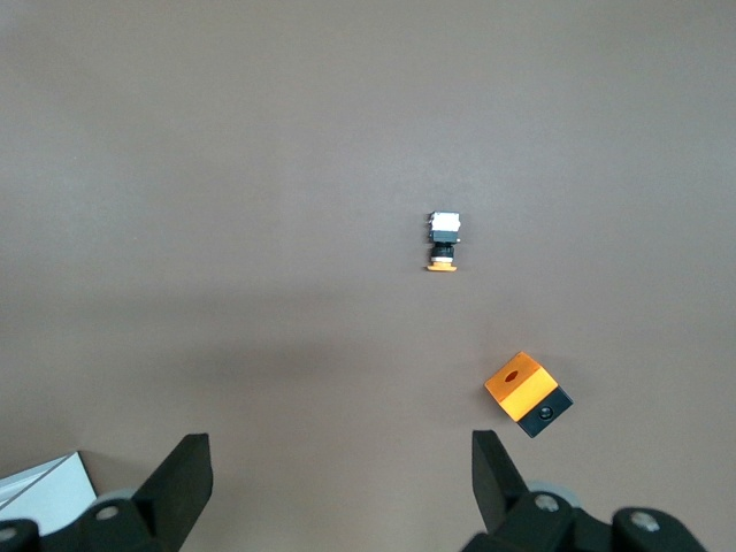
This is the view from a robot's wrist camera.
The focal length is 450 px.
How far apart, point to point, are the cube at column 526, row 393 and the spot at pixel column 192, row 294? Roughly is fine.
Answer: 46cm
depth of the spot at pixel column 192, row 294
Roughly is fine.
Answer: 61cm
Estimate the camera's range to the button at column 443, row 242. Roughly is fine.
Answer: 58cm
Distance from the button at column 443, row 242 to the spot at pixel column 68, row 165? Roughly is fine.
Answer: 51cm
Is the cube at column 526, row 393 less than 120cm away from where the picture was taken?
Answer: Yep
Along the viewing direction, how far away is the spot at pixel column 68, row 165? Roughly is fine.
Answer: 58cm
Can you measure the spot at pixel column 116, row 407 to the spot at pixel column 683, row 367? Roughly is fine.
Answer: 80cm
